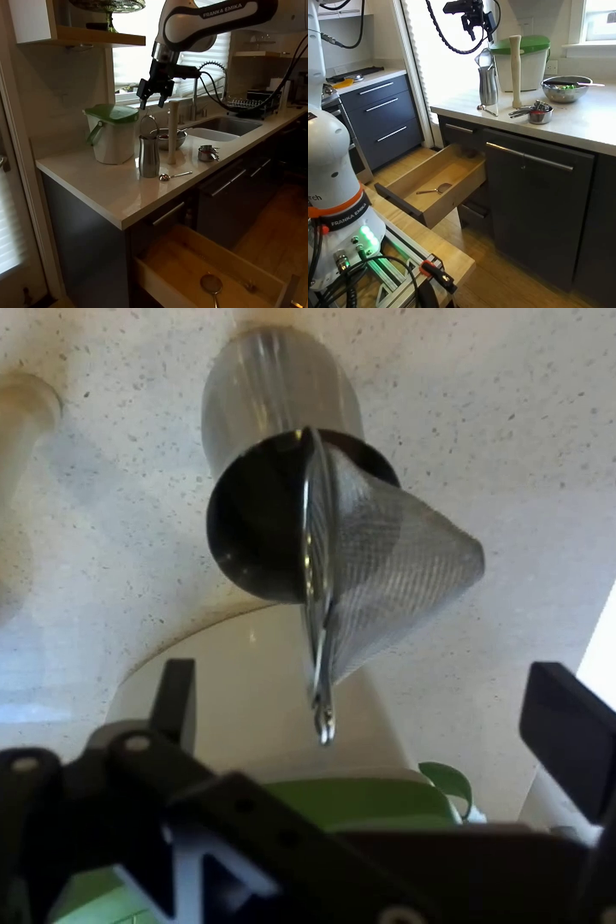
**I need to know if the tin at pixel (271,403) is closer than 0.5 m to the camera. (Y/N)**
Y

**camera to the point at (421,583) distance pls
In m, please. A rough figure will do.**
0.22 m

**Report the depth value at the point at (456,353). In m, please. A rough figure will do.**
0.39 m

**Looking at this photo, what's the depth of the point at (99,676)? In m, please. A rough figure will do.**
0.50 m

**Please compute the straight-line distance between the tin at pixel (271,403) and the point at (421,583). In m, please. A rough figure will do.**
0.10 m

**what's the real distance the point at (577,781) to the point at (407,615)
In m, please. A rough figure will do.**
0.09 m

